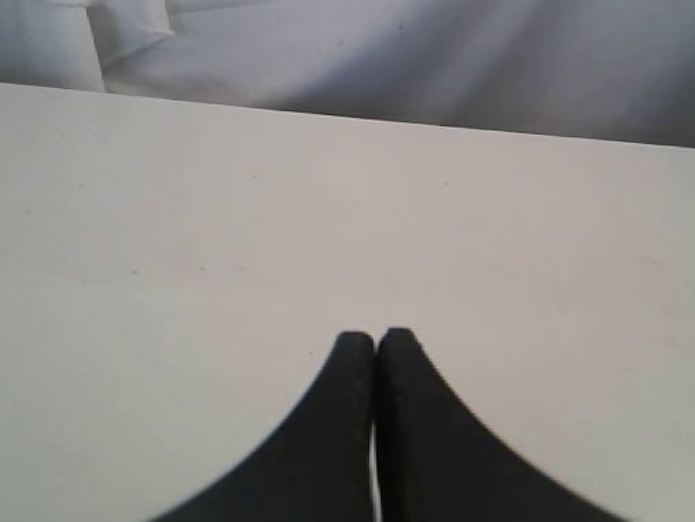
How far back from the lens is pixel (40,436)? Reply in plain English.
The range from the camera to pixel (40,436) is 34.2 centimetres.
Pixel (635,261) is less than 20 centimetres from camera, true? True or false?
False
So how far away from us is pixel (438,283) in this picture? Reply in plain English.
Pixel (438,283) lies at roughly 46.3 centimetres from the camera.
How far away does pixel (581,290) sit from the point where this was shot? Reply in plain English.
The camera's distance to pixel (581,290) comes out to 46.7 centimetres.
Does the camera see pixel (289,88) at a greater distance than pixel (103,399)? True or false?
True
